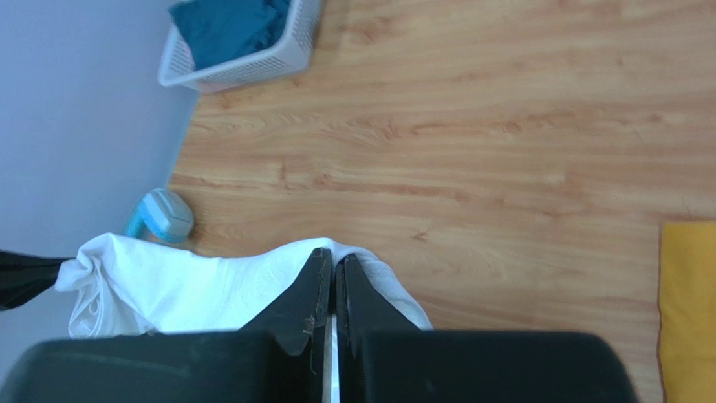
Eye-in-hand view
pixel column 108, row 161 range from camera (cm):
84.4
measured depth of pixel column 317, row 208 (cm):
65.8
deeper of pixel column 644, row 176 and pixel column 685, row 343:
pixel column 644, row 176
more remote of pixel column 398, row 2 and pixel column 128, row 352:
pixel column 398, row 2
